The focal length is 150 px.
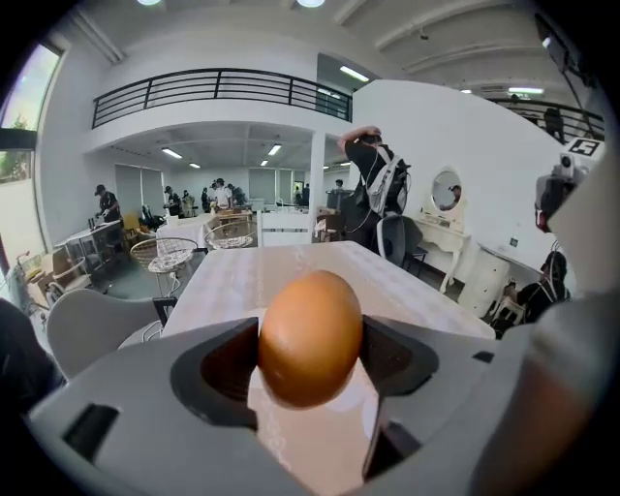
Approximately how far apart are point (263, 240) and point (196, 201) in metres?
6.02

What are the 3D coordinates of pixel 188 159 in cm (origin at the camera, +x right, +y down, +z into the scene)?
(-447.0, -325.4, 399.9)

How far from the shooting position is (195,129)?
7.150 feet

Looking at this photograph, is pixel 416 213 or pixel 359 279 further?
pixel 416 213

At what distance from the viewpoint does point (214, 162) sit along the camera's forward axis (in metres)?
4.58

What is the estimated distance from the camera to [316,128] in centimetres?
268.6

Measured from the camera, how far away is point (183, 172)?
430.7 centimetres

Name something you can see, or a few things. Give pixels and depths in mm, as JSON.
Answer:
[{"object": "egg", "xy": [311, 336], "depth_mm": 58}]

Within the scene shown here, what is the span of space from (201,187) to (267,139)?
11.449 ft

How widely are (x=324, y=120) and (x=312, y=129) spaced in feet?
1.28

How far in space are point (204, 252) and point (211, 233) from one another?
283 millimetres

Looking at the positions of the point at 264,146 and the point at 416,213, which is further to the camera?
the point at 264,146

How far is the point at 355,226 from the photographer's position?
1.21 m

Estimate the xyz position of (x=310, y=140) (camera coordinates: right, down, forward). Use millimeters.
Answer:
(29, -2931, 3513)

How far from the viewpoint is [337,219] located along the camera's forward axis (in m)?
2.16

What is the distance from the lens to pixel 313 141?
2.80m

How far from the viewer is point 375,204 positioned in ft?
3.25

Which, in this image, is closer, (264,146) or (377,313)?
(377,313)
